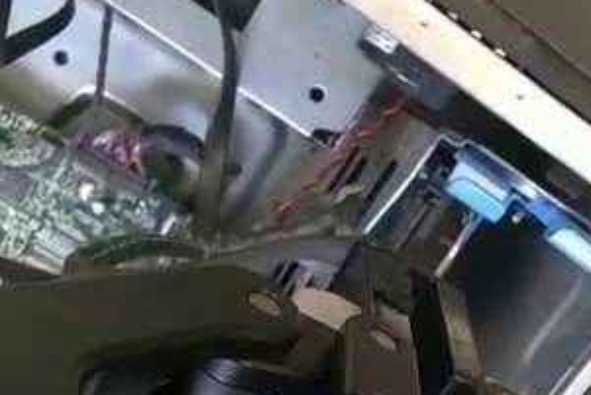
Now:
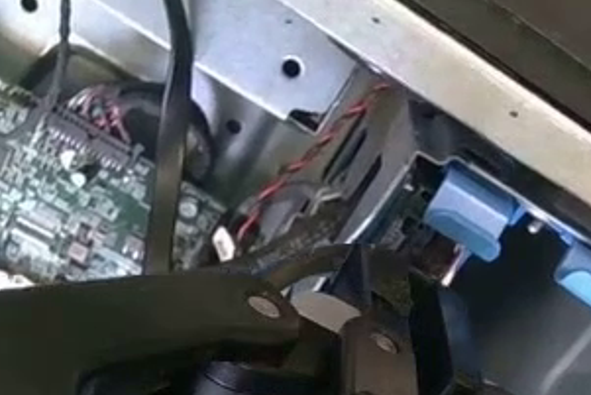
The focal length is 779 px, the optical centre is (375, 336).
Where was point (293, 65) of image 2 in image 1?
[318, 92]
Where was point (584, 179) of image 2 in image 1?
[570, 149]
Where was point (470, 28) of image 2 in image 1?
[490, 33]
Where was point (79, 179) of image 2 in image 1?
[98, 208]
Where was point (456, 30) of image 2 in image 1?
[480, 34]
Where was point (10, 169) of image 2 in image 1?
[31, 201]
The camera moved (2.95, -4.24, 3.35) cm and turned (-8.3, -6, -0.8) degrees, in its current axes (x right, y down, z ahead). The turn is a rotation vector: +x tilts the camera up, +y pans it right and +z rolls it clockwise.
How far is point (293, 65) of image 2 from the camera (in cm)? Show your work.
Match in image 1: (318, 92)
Lens distortion: small
With the camera's turn undone = (318, 92) rotated by (8.3, 6, 0.8) degrees = (403, -38)
Parallax in x = 403 - 293 = 110 px
Pixels from centre = 403 - 375 = 28 px
Depth = (focal length × move right - pixels from centre × move ahead) / parallax = (779 × 2.95 - 28 × 3.35) / 110 = (2298.05 - 93.8) / 110 = 2204.25 / 110 = 20.0 cm
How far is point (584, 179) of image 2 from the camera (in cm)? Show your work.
Match in image 1: (570, 149)
Lens distortion: small
With the camera's turn undone = (570, 149) rotated by (8.3, 6, 0.8) degrees = (675, 19)
Parallax in y = 19 - 179 = -160 px
Pixels from centre = 19 - 336 = -317 px
Depth = (focal length × move down - pixels from centre × move ahead) / parallax = (779 × (-4.24) - (-317) × 3.35) / (-160) = (-3302.96 - (-1061.95)) / (-160) = -2241.01 / (-160) = 14.0 cm
